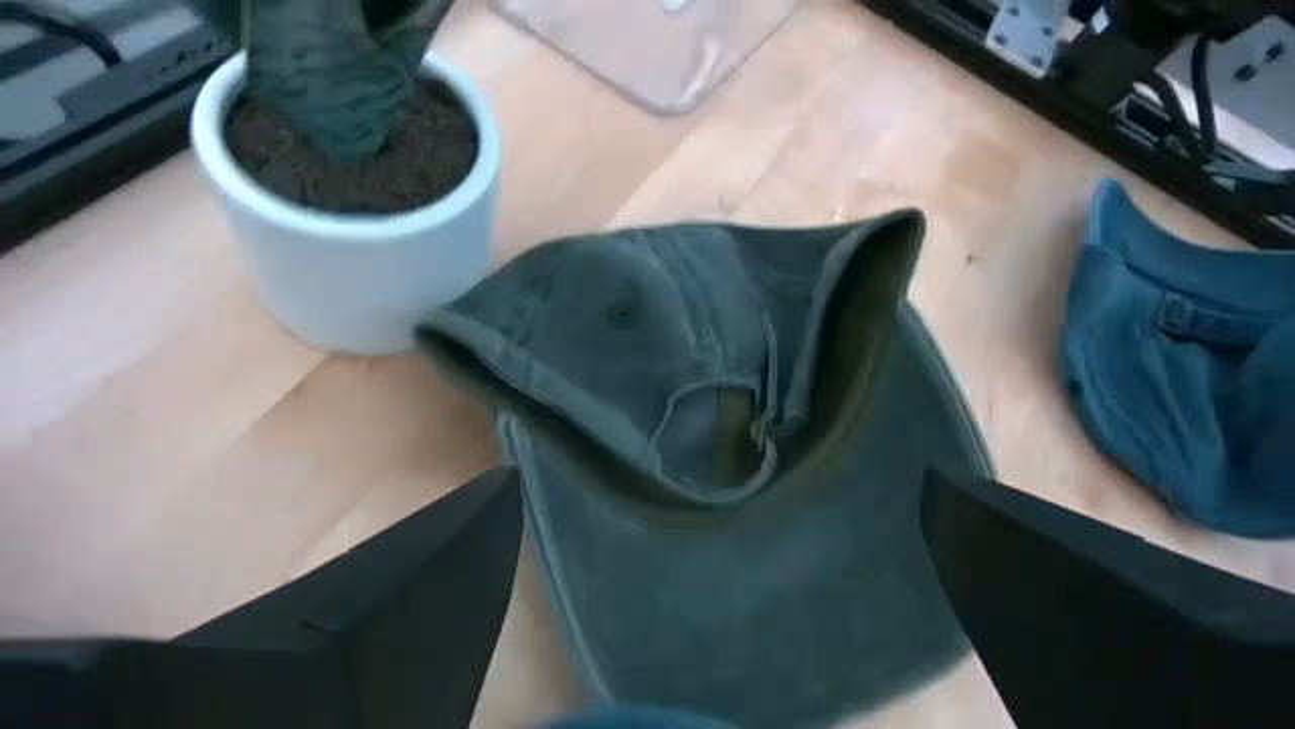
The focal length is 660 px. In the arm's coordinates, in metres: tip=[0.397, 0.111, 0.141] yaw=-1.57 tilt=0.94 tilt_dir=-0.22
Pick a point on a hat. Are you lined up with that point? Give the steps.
Hat: pixel (731, 446)
Where the gripper would land if it went straight down: (584, 620)
Offset right in the picture ≈ 0.056 m
Offset up in the picture ≈ 0.071 m
Picture right, in the arm's axes = (cos(yaw), sin(yaw)) = (cos(-1.57), sin(-1.57)) = (0.001, -1.000)
Picture up, in the arm's axes = (-sin(yaw), cos(yaw)) = (1.000, 0.001)
Move = offset right · picture right + offset up · picture up = 0.056 · (0.001, -1.000) + 0.071 · (1.000, 0.001) = (0.071, -0.056) m
Target = tip + move = (0.397, 0.111) + (0.071, -0.056) = (0.468, 0.055) m
Distance to move = √(0.071² + (-0.056)²) = 0.090 m
Lined up (within 0.02 m)? 0.090 ≥ 0.02, so no
